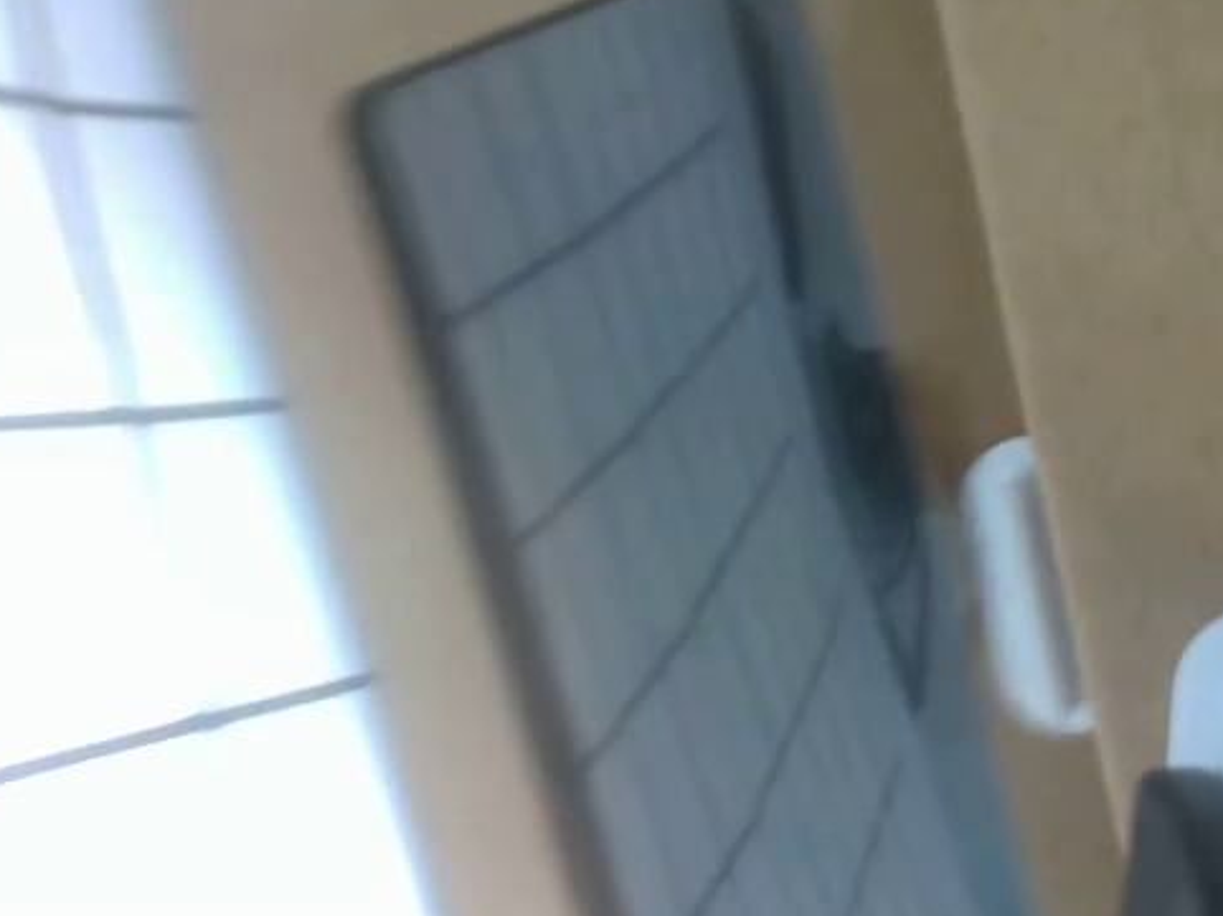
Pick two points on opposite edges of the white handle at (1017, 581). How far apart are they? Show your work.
Physical span ≈ 4.0 cm
Opposite edges: (989, 451), (1050, 734)
Span in the image = √((1050 - 989)² + (734 - 451)²) = 289 px
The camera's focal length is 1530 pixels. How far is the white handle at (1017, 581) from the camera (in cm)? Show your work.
Depth = focal length × physical span / span in the image = 1530 × 4.0 / 289 = 21.2 cm
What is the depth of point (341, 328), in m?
0.256
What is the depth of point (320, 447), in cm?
26.3
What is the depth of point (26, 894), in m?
0.217
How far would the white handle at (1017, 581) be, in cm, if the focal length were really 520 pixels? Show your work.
Depth = focal length × physical span / span in the image = 520 × 4.0 / 289 = 7.2 cm
